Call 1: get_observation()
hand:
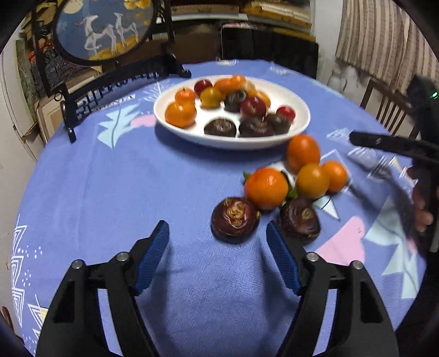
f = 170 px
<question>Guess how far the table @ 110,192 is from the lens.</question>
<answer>Roughly 173 millimetres</answer>
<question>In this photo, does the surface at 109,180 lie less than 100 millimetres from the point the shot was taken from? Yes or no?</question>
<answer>No</answer>
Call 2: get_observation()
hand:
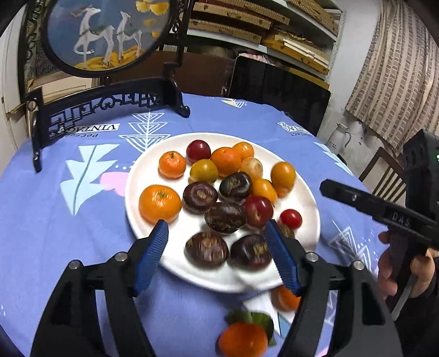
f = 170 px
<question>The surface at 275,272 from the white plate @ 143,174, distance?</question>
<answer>Roughly 191 millimetres</answer>
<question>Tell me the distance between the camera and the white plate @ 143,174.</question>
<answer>Roughly 204 millimetres</answer>
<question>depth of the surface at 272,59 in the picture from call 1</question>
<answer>Roughly 1149 millimetres</answer>
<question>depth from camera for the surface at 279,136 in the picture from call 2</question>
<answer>Roughly 455 millimetres</answer>
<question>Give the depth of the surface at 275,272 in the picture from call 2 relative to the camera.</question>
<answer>Roughly 152 millimetres</answer>
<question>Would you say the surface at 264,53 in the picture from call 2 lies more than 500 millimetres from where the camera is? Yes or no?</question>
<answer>Yes</answer>
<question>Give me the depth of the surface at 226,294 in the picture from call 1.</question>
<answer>Roughly 109 millimetres</answer>
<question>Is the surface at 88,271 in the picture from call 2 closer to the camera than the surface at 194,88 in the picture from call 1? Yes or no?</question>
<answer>Yes</answer>
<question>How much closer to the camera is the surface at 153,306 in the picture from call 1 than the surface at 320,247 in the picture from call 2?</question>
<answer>110 millimetres</answer>
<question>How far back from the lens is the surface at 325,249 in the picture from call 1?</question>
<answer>Roughly 127 millimetres</answer>
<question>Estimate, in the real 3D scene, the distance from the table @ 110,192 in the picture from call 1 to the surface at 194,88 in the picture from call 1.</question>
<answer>Roughly 239 millimetres</answer>
